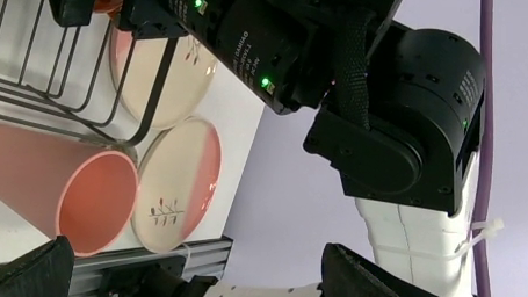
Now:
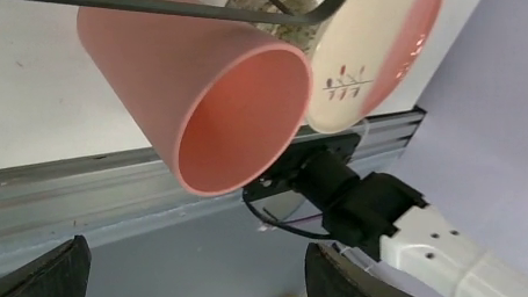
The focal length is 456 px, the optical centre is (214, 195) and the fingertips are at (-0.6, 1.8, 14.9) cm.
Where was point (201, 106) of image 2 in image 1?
[69, 190]
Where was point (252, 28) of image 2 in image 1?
[96, 146]
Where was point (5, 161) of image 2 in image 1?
out of view
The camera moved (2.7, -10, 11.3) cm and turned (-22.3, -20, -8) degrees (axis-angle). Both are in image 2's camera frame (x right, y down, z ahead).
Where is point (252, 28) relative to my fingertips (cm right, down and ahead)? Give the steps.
In image 1: (96, 146)
Lens distortion: small
With the camera's turn undone = (96, 146) rotated by (22.3, 20, 8) degrees = (277, -56)
Disparity in y = -56 - 28 = -84 px
Pixels from centre = -56 - 195 = -251 px
Depth = (focal length · move down - pixels from centre · move ahead) / disparity = (456 · (-10) - (-251) · 11.3) / (-84) = (-4560 - (-2836.3)) / (-84) = -1723.7 / (-84) = 20.5 cm
Right of the camera = (x - centre x) · depth / focal length = (252 - 214) · 20.5 / 456 = 1.7 cm
Down from the camera = (y - centre y) · depth / focal length = (28 - 195) · 20.5 / 456 = -7.5 cm
From the fingertips = (right, down, depth) - fingertips = (1.7, -7.5, 20.5) - (-0.6, 1.8, 14.9) = (2.3, -9.3, 5.6) cm
If I closed now, would that point be between the fingertips? no
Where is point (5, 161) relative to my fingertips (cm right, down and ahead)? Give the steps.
In image 1: out of view, so can't triangulate
Depth ≈ 30.4 cm
Right of the camera ≈ -14.1 cm
Down from the camera ≈ -2.3 cm
From the fingertips = (right, down, depth) - fingertips = (-14.1, -2.3, 30.4) - (-0.6, 1.8, 14.9) = (-13.5, -4.1, 15.5) cm
If I closed now, would that point be between the fingertips? no
